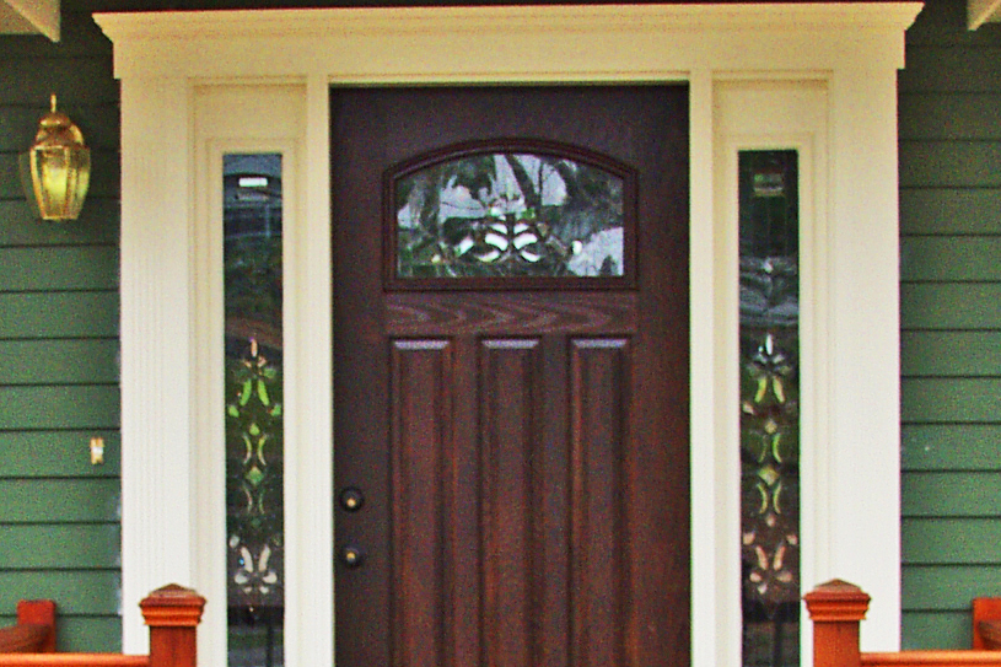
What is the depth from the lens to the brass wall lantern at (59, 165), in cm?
517.6
